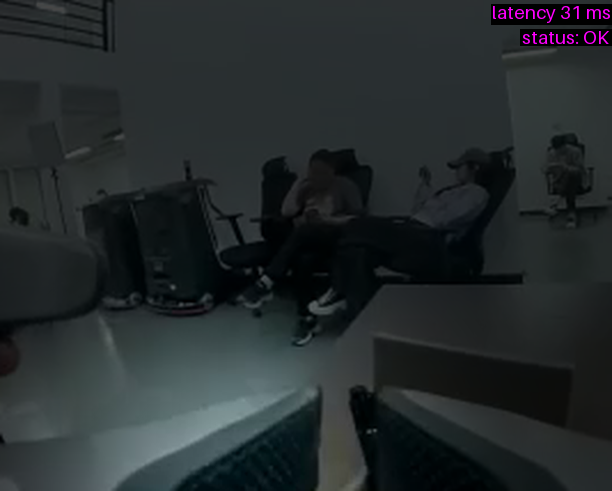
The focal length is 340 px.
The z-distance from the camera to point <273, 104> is 9 ft.
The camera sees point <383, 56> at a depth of 7 ft.
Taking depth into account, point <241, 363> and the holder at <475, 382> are 7 ft apart.
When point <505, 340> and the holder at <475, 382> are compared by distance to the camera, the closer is the holder at <475, 382>.
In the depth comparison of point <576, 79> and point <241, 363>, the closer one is point <241, 363>.
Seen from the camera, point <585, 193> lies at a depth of 11 ft.
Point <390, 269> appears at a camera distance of 6 ft.
